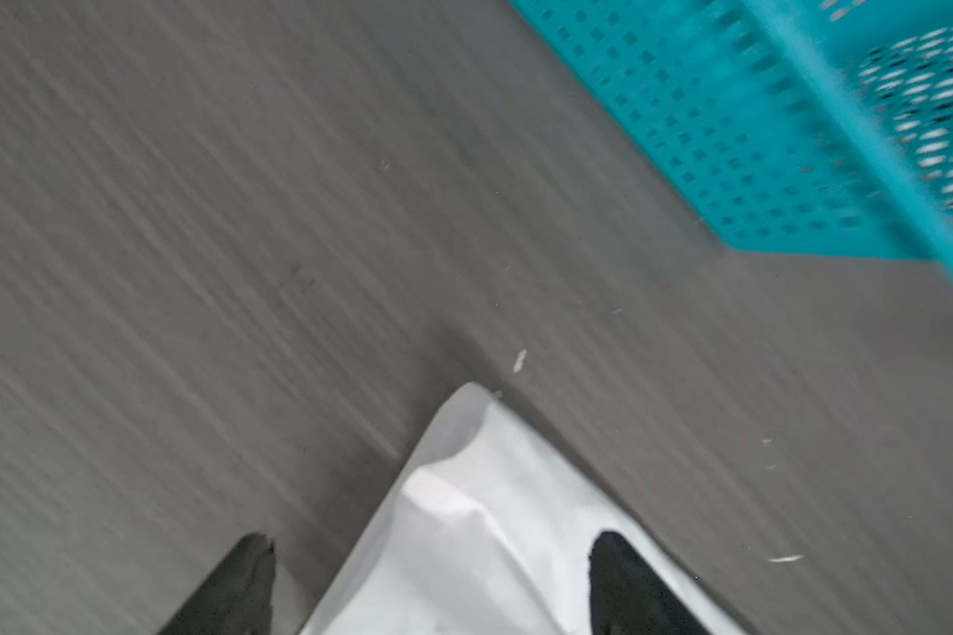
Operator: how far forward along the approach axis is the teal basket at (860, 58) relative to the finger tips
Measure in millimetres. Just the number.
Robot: 307
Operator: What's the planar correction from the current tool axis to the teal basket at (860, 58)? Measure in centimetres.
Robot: 30.9 to the right / 6.5 up
